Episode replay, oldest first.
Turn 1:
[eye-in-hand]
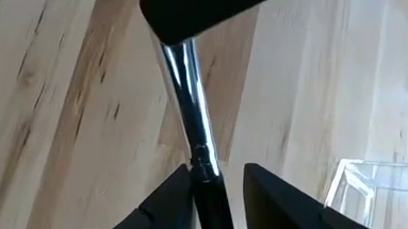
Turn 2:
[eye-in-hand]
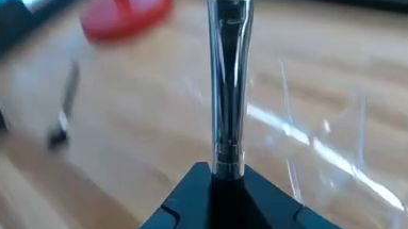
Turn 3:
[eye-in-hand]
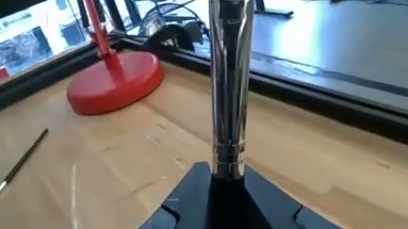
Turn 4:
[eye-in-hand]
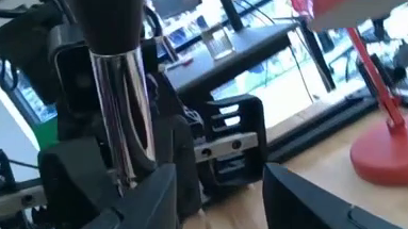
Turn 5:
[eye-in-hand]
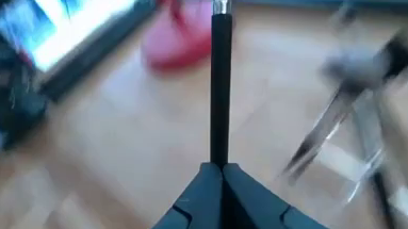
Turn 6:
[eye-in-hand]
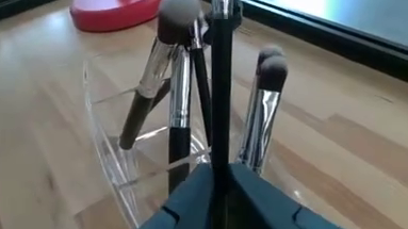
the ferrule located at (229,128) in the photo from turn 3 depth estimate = 8.0 centimetres
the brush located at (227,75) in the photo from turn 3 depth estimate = 7.6 centimetres
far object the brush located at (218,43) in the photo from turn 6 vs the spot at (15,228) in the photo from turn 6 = The spot at (15,228) in the photo from turn 6
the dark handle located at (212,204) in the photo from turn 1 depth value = 8.1 centimetres
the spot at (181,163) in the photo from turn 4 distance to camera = 18.4 centimetres
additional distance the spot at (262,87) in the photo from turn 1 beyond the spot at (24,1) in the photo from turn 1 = 7.6 centimetres
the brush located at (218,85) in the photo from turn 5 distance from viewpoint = 10.4 centimetres
